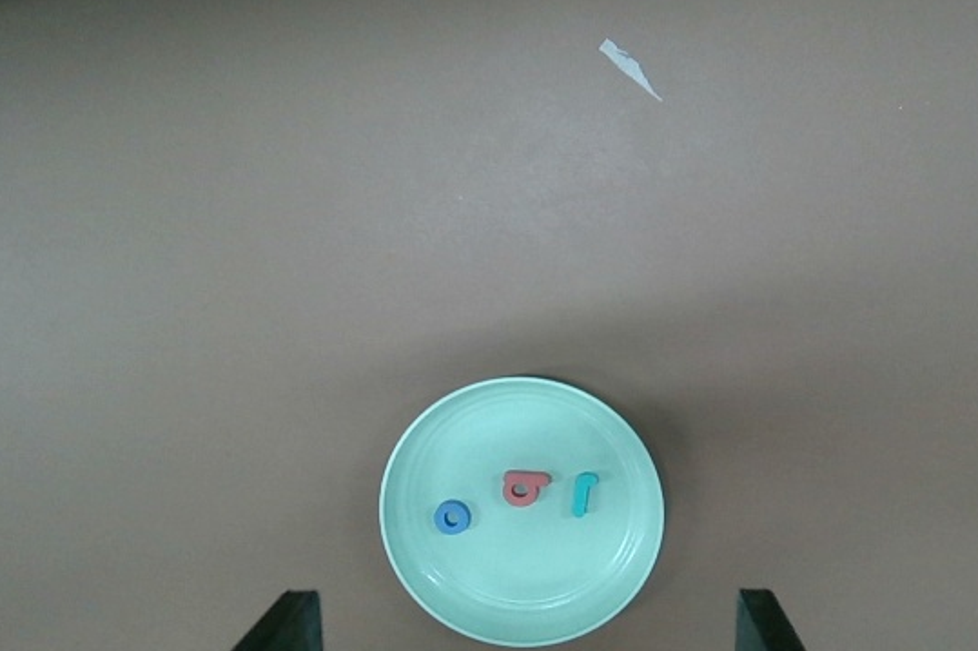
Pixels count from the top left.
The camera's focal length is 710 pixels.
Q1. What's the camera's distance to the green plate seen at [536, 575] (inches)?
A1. approximately 20.5 in

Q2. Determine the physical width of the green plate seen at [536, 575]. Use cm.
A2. approximately 19.9 cm

